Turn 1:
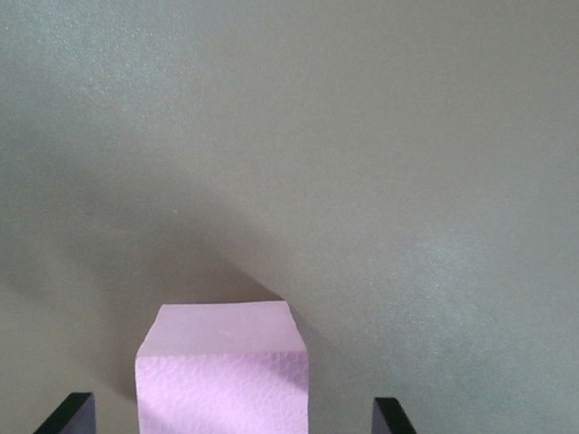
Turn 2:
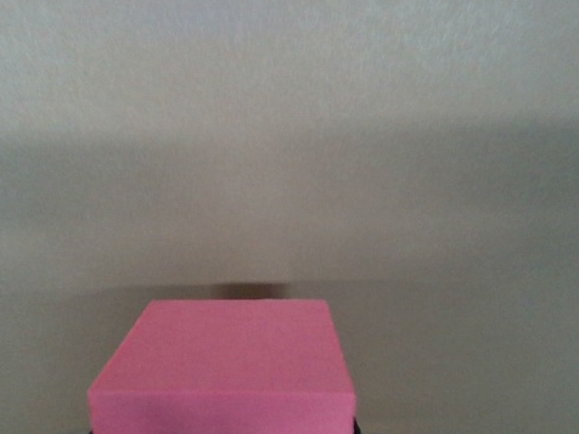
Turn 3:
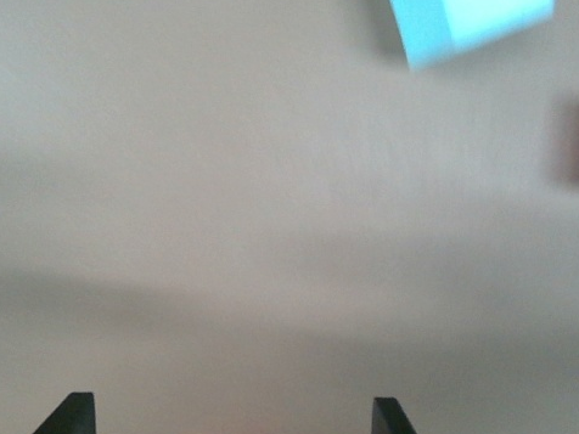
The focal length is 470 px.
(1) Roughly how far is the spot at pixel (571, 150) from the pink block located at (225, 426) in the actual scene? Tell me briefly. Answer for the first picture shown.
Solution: Just about 19.9 cm.
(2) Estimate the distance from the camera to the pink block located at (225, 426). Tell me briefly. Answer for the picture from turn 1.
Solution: Depth: 15.5 cm.
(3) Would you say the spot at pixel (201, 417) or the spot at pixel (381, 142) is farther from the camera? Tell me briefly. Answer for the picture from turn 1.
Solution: Looks like the spot at pixel (381, 142).
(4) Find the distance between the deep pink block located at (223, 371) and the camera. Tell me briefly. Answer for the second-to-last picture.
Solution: Roughly 10.8 cm from the viewpoint.
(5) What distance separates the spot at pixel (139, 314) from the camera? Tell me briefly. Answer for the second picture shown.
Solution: Close to 18.1 cm.
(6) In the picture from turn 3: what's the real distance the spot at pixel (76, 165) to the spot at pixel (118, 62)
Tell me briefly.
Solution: roughly 6.6 cm
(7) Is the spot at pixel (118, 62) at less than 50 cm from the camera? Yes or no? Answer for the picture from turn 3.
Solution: yes
